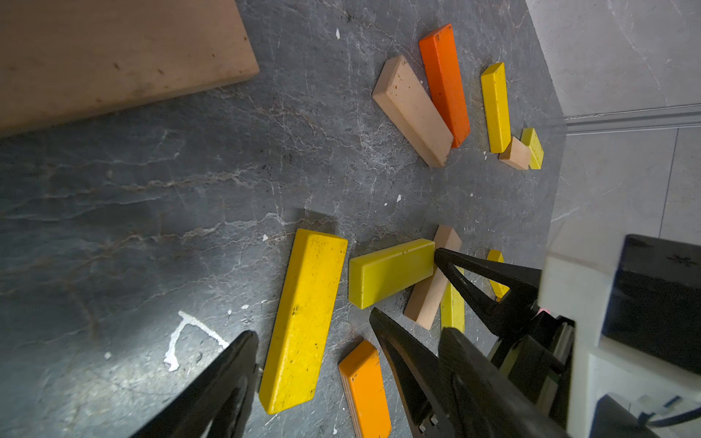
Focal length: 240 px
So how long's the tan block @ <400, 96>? 9 cm
